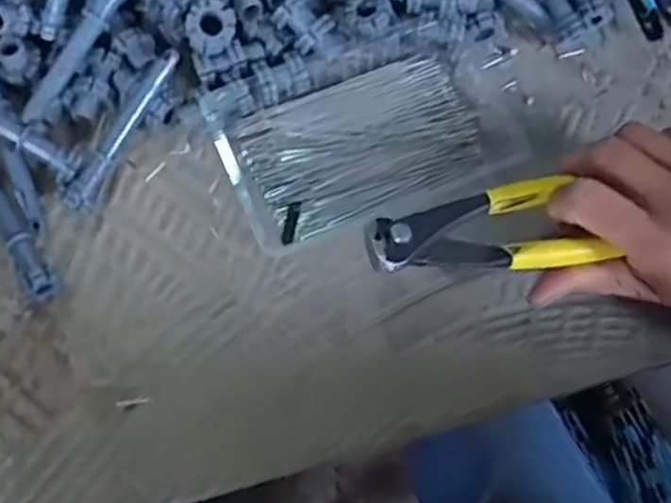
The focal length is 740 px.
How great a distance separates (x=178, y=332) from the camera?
14.39 inches

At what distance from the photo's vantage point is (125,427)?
0.35 meters

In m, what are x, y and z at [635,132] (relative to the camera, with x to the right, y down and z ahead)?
(0.139, -0.055, 0.342)

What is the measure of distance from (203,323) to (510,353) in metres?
0.16

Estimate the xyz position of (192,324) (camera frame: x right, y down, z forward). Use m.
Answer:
(-0.071, 0.036, 0.367)

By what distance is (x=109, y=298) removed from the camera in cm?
36.9

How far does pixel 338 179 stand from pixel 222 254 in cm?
7.3

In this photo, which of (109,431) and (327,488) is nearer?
(109,431)

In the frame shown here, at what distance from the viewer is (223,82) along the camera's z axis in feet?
1.29

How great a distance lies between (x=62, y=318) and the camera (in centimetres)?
36.4

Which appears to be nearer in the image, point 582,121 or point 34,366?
point 34,366

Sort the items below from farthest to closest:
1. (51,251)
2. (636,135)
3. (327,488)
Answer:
1. (327,488)
2. (51,251)
3. (636,135)

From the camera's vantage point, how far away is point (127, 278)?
37.4 centimetres

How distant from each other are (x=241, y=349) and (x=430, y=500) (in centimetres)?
33.1

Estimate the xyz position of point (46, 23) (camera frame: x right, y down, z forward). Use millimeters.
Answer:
(-149, -117, 377)

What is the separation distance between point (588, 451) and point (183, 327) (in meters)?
0.77

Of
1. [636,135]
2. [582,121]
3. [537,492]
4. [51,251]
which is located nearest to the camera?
[636,135]

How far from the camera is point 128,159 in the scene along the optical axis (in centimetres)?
39.8

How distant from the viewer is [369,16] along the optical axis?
38.7cm

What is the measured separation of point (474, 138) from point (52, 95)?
0.23 m

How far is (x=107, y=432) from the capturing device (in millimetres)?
351

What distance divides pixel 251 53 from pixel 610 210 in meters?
0.20

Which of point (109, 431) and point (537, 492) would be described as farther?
point (537, 492)
